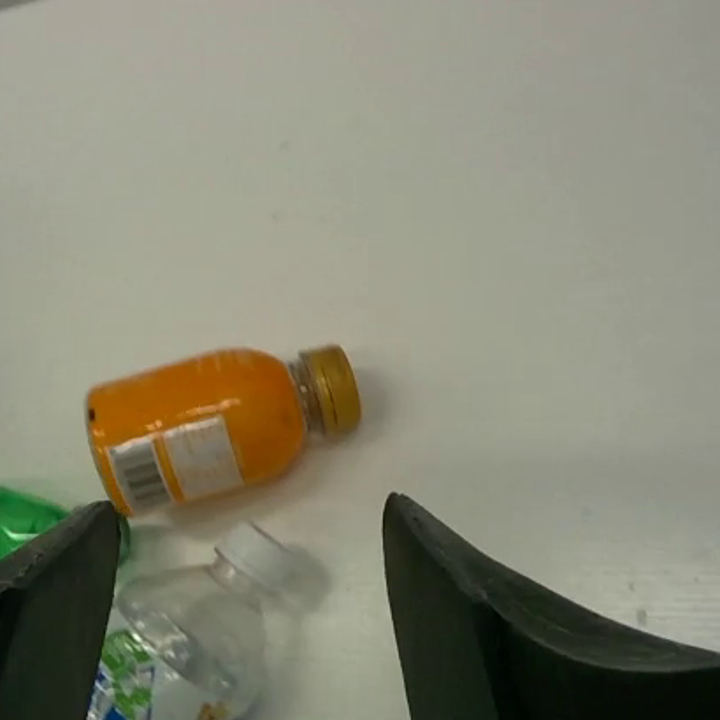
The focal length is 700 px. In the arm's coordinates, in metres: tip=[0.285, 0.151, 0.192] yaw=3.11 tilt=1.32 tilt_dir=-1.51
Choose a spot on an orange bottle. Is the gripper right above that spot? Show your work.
Orange bottle: pixel (206, 425)
Going straight down, the gripper lands at: (402, 627)
Gap right in the image: about -0.063 m
Gap up in the image: about 0.078 m
Image right, in the arm's axes = (cos(yaw), sin(yaw)) = (cos(3.11), sin(3.11)) = (-1.000, 0.032)
Image up, in the arm's axes = (-sin(yaw), cos(yaw)) = (-0.032, -1.000)
Move = gap right * image right + gap up * image up = -0.063 * (-1.000, 0.032) + 0.078 * (-0.032, -1.000) = (0.061, -0.080) m
Target = tip + move = (0.285, 0.151) + (0.061, -0.080) = (0.346, 0.071) m
Distance to move = sqrt(0.061^2 + (-0.080)^2) = 0.101 m
Lined up (within 0.02 m)? 0.101 >= 0.02, so no
